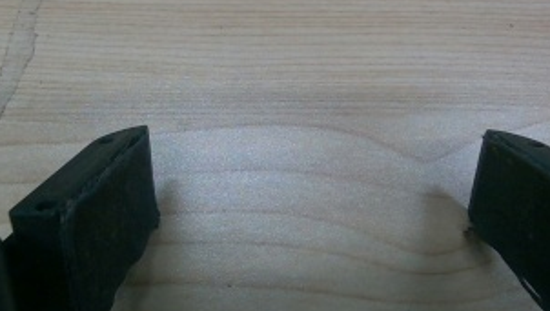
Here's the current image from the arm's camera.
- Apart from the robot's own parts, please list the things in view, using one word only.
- Surface
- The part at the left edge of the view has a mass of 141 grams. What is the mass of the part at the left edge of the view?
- Its mass is 141 grams.
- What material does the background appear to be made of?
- It appears to be made of pale wood.
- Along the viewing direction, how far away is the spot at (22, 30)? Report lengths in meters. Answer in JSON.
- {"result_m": 0.133}
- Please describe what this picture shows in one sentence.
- The picture shows two dark gripper jaws, one on each side, over a pale wooden surface with visible grain and nothing between them.
